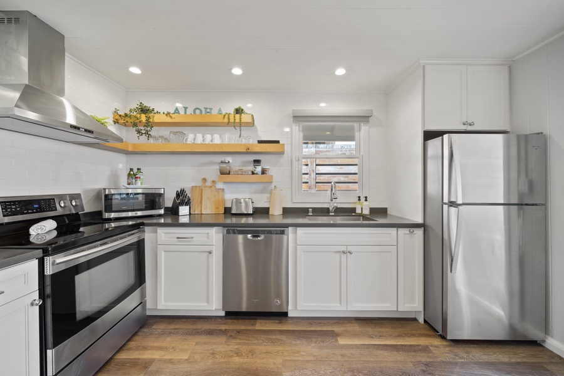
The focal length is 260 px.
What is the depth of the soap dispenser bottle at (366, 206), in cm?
304.5
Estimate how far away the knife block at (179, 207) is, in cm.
291.6
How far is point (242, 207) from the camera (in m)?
2.953
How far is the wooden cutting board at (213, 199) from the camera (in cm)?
303.3
